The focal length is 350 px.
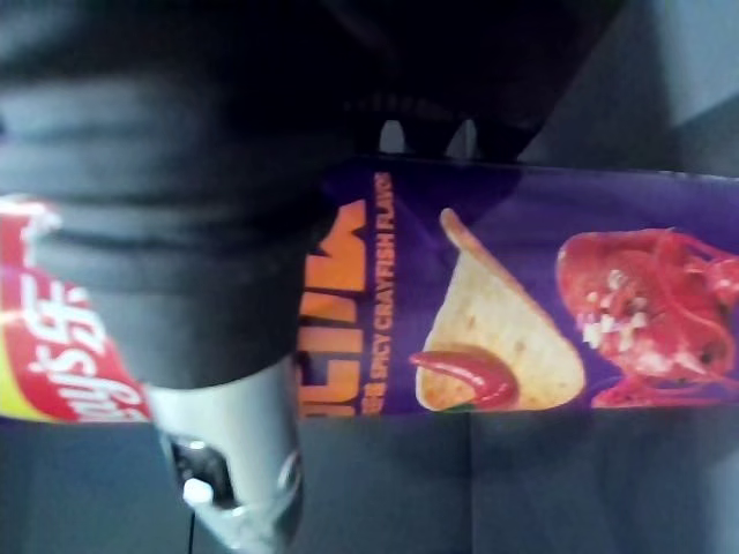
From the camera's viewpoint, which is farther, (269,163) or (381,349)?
(381,349)

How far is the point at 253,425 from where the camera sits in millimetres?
62

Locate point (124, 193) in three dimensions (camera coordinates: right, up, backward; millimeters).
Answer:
(-30, 12, -45)

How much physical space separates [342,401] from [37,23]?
0.07 m

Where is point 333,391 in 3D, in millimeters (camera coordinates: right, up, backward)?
(-6, -22, -75)

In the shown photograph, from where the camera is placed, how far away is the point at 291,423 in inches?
2.67

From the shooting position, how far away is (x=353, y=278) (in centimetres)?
6.9

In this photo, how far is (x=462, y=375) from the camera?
7.7cm

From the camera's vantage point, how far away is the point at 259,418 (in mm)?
62

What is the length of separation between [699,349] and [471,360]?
0.177ft

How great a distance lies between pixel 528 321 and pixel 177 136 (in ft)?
0.24

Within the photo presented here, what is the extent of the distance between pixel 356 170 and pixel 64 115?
4.7 cm

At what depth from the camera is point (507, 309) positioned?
0.07 m

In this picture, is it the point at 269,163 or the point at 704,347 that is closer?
the point at 269,163

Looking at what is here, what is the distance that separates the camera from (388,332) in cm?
7.2

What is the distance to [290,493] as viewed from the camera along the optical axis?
70mm

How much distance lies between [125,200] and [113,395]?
4.6 centimetres

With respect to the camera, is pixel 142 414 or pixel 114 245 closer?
pixel 114 245

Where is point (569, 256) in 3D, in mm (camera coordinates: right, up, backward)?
(44, 7, -74)

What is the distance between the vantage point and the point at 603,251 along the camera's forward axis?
0.07 m

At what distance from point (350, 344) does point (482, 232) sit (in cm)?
3.6
